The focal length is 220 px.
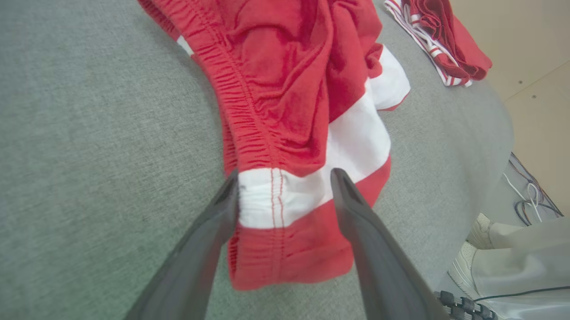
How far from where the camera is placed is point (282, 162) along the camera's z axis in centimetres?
10.5

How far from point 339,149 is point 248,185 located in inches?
2.29

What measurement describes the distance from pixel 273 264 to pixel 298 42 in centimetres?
12.4

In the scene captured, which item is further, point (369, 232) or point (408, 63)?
point (408, 63)

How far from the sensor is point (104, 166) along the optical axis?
10.1 cm

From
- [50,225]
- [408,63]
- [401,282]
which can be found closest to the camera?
[401,282]

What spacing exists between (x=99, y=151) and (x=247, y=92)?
0.264 ft

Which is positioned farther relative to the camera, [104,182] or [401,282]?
[104,182]

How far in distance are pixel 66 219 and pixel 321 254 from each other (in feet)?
0.382

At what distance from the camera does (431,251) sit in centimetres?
17.5

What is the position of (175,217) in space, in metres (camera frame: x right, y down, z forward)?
(-0.055, 0.024, 0.106)

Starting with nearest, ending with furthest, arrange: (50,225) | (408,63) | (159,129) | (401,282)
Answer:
(401,282) → (50,225) → (159,129) → (408,63)

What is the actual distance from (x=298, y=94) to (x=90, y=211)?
0.369 ft

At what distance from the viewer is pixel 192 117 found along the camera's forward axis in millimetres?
128

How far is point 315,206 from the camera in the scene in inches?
4.26

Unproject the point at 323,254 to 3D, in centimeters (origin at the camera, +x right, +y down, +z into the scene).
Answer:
(1.8, 4.2, 10.8)

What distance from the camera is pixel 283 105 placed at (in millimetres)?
115

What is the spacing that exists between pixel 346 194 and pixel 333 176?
0.048 ft

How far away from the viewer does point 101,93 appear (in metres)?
0.113

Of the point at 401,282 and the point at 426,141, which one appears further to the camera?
the point at 426,141

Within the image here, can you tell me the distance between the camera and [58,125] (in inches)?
3.89

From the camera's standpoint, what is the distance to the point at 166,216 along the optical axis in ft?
0.341

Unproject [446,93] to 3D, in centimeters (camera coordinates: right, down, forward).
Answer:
(21.6, -10.4, 28.3)
